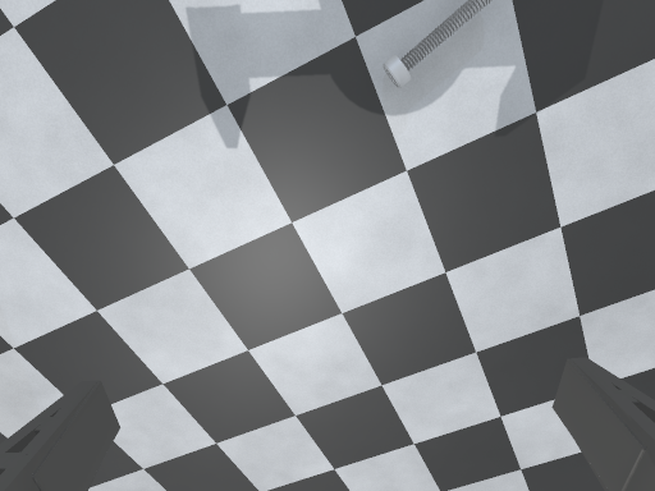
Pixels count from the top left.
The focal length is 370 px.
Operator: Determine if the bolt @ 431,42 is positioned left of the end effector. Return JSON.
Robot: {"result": false}
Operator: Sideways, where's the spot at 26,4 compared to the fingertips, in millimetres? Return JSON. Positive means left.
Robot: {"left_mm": 112}
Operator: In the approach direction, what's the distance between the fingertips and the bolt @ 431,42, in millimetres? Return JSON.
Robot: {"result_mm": 93}
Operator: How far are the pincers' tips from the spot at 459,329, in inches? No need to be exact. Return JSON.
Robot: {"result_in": 5}
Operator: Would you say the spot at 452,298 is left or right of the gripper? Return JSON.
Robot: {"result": "right"}
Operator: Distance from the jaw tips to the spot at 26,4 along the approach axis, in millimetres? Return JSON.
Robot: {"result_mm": 101}
